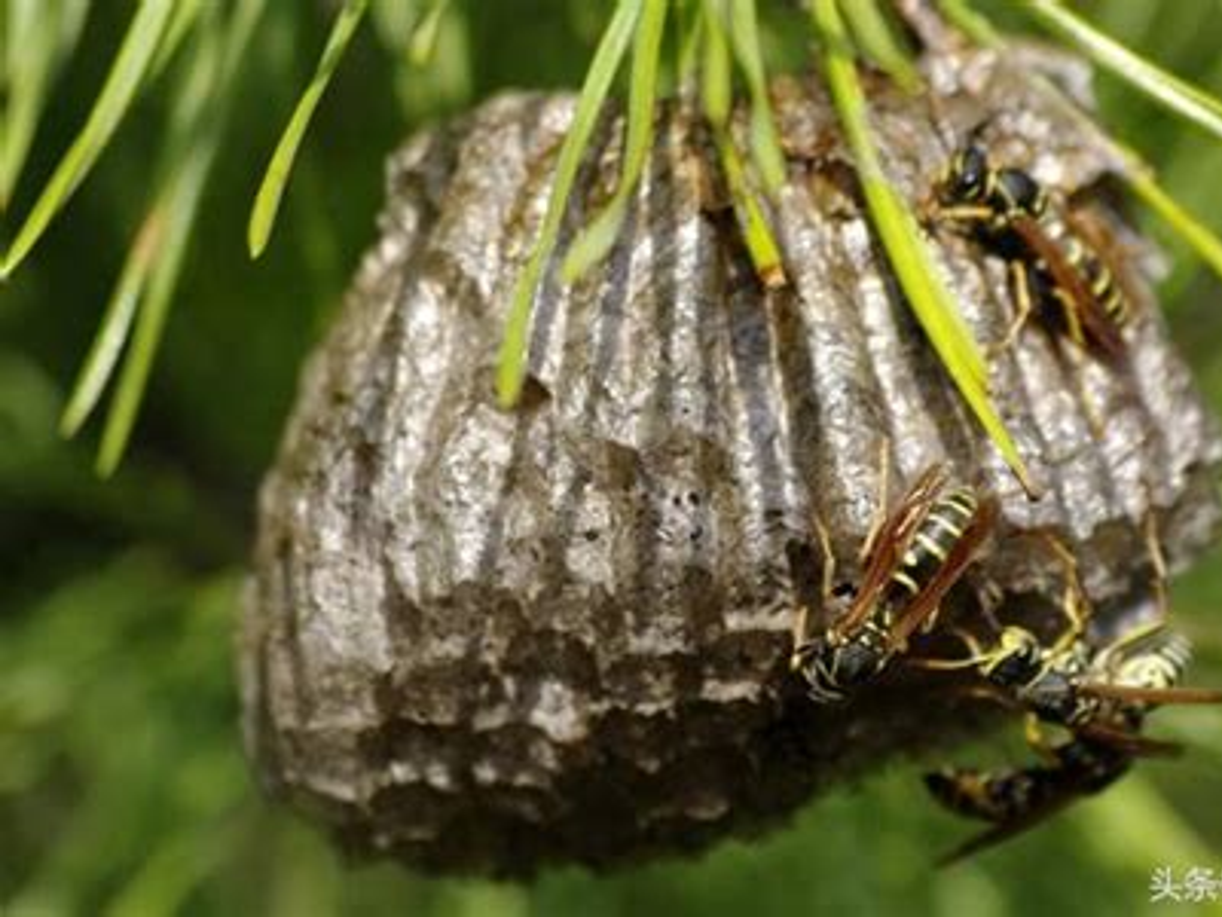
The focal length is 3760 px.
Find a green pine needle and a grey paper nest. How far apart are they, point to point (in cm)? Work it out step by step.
Green pine needle: pixel (114, 322), depth ≈ 26.3 cm
Grey paper nest: pixel (661, 487), depth ≈ 25.4 cm
Difference across the image ≈ 4.0 cm
Depth difference = 26.3 - 25.4 = 0.9 cm
Straight-line distance = √(difference across the image² + depth difference²) = √(4.0² + 0.9²) = 4.1 cm
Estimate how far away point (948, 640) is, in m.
0.265
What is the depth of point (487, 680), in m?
0.262
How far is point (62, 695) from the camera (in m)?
0.324
